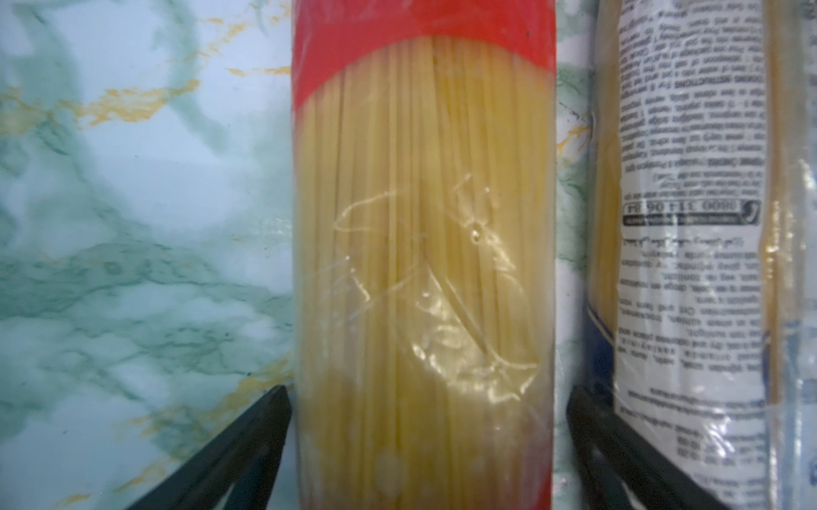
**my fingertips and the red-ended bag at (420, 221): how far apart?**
Roughly 6.0 centimetres.

